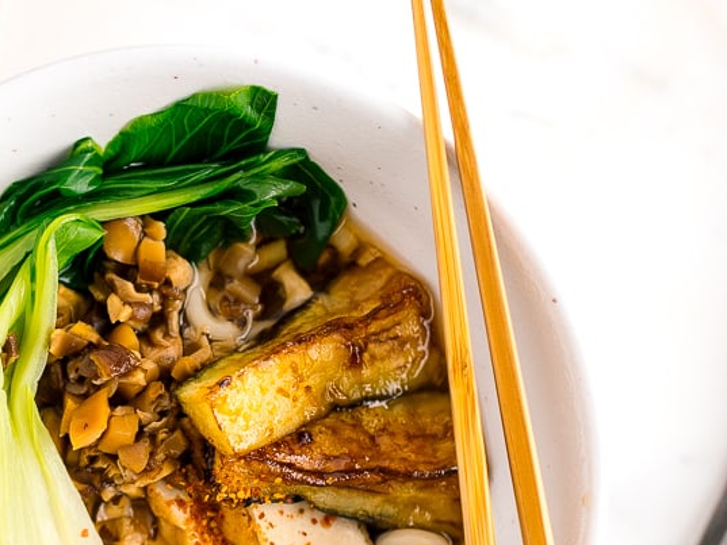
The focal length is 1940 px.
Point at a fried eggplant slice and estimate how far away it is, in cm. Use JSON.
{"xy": [321, 359], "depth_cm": 42.7}
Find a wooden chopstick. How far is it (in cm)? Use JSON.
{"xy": [477, 521], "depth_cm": 39.3}
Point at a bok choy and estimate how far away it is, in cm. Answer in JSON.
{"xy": [0, 356], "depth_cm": 41.4}
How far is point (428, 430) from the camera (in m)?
0.431
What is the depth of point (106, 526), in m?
0.436
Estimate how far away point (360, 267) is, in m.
0.441
